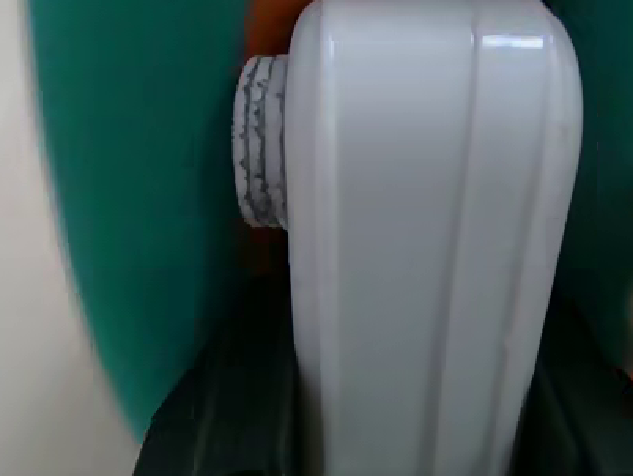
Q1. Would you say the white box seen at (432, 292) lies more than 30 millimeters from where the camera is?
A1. yep

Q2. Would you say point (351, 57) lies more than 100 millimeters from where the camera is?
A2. nope

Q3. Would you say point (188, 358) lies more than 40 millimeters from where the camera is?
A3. yep

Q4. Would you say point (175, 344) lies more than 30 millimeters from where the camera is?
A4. yep

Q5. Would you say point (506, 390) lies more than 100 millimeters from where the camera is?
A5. nope

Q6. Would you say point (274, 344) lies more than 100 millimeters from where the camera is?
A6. nope

